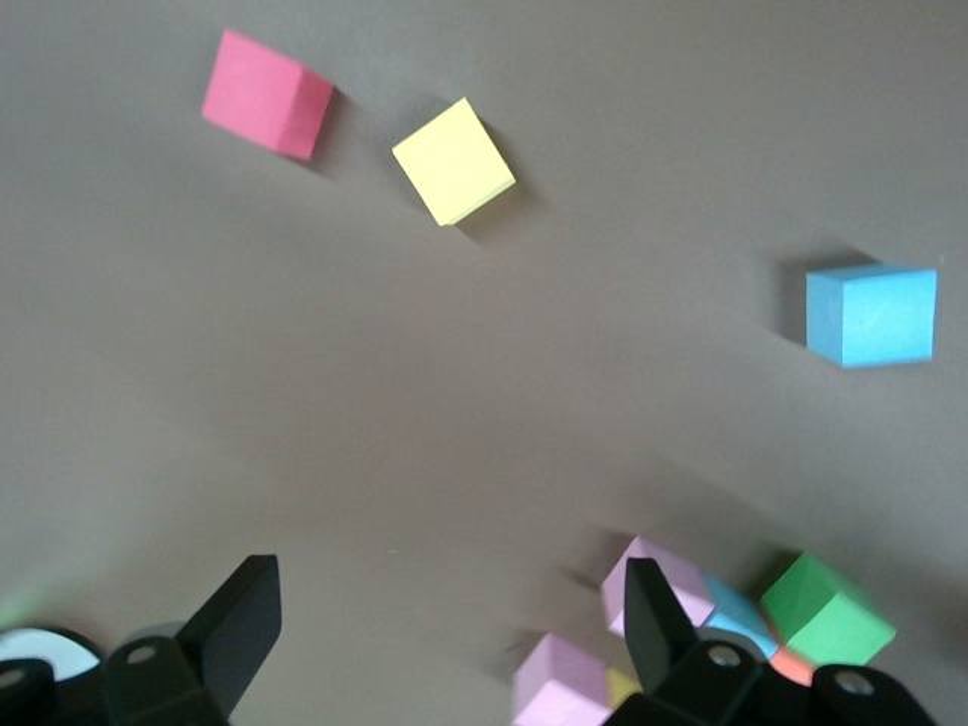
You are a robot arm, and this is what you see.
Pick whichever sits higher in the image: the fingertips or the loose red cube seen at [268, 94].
the loose red cube seen at [268, 94]

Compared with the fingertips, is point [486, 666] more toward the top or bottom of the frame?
bottom

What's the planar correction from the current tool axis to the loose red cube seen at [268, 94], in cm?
left by 14.2, then up by 23.0

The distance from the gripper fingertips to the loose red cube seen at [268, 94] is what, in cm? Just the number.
37.3

